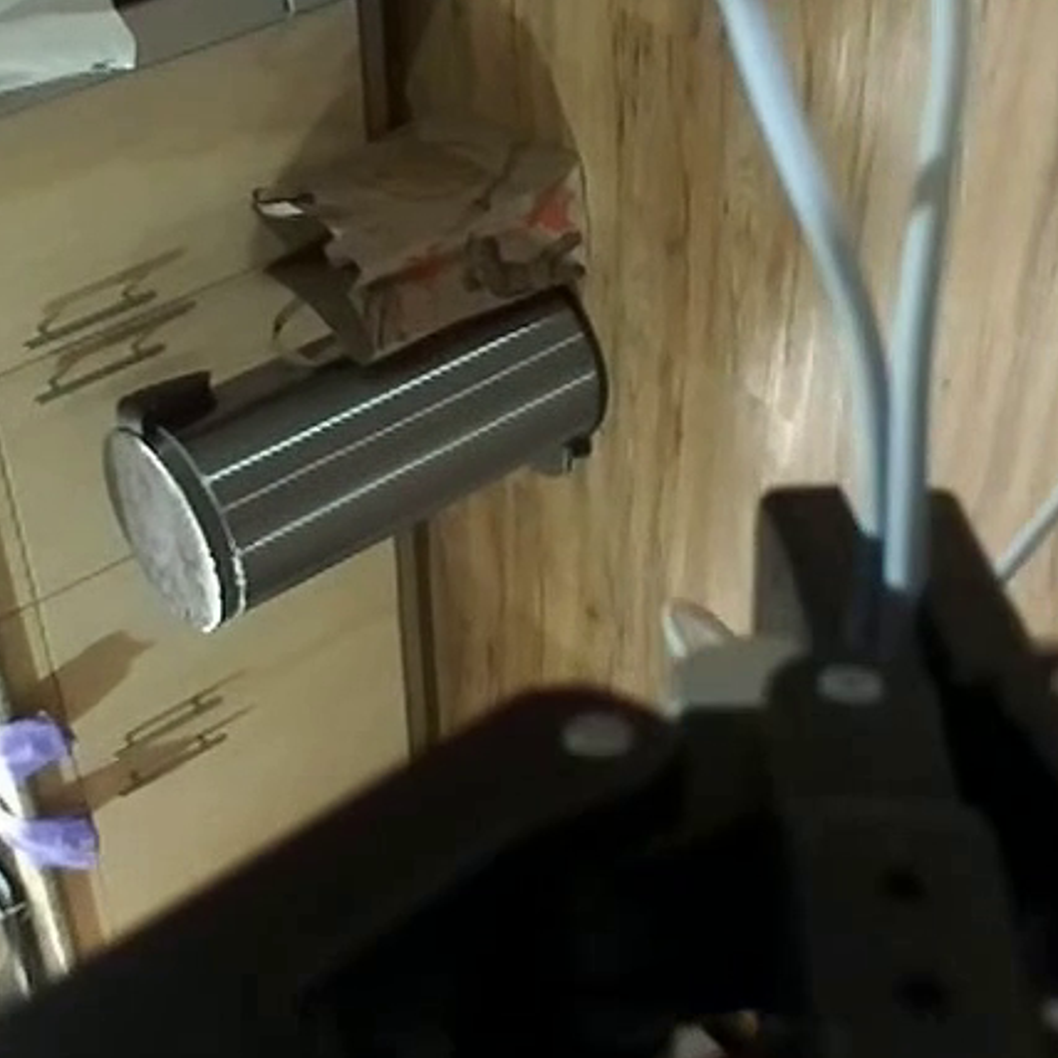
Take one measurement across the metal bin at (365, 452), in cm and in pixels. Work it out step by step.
Actual size ≈ 71.2 cm
Opposite edges: (122, 537), (588, 322)
Size in the image = √((588 − 122)² + (537 − 322)²) = 513 px
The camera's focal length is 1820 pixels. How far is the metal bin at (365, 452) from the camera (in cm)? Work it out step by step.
Distance from the camera = focal length × actual size / size in the image = 1820 × 71.2 / 513 = 252.6 cm
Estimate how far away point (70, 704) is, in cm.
280.1
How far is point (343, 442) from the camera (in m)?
2.401
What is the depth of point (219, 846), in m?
3.231
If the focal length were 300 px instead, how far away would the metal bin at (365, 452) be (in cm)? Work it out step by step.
Distance from the camera = focal length × actual size / size in the image = 300 × 71.2 / 513 = 41.6 cm
